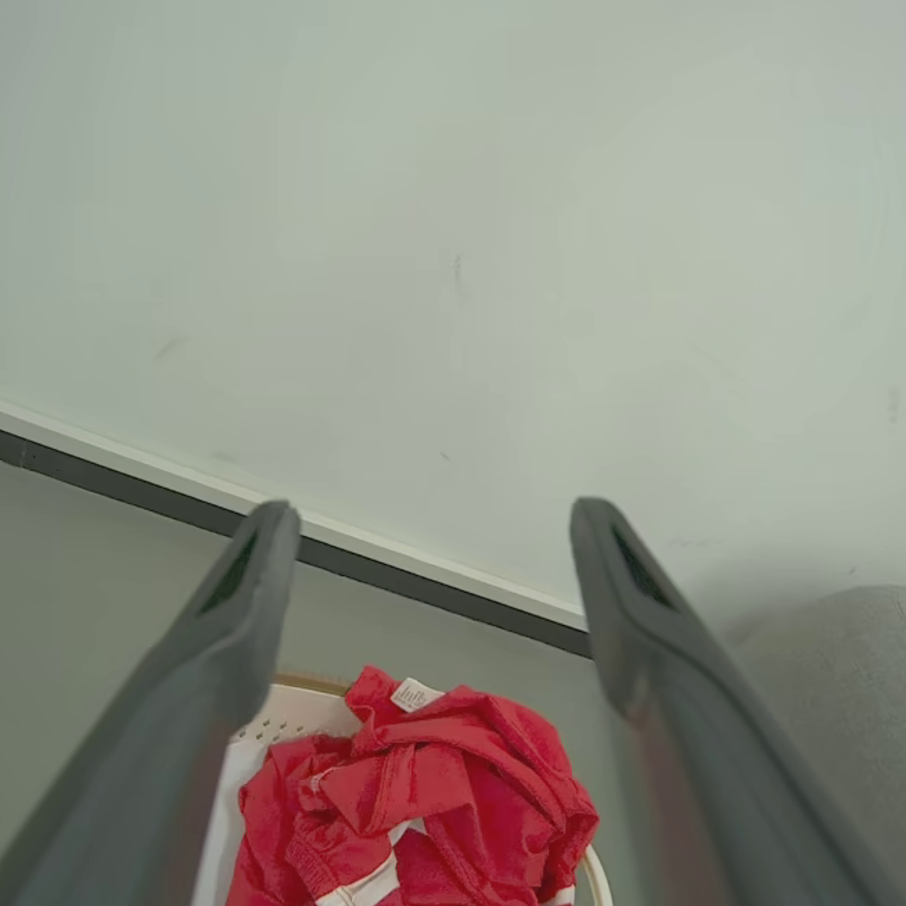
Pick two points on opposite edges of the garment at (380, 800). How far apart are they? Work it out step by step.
Physical size: about 23.2 cm
Opposite edges: (240, 800), (589, 800)
Size in pixels = 589 - 240 = 349 px
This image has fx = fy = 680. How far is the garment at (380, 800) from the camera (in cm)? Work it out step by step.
Distance from the camera = focal length * physical size / size in pixels = 680 * 23.2 / 349 = 45.2 cm
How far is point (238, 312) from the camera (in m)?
0.588
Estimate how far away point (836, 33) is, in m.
0.457
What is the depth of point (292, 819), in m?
0.430
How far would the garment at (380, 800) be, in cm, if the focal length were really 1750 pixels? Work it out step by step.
Distance from the camera = focal length * physical size / size in pixels = 1750 * 23.2 / 349 = 116.3 cm
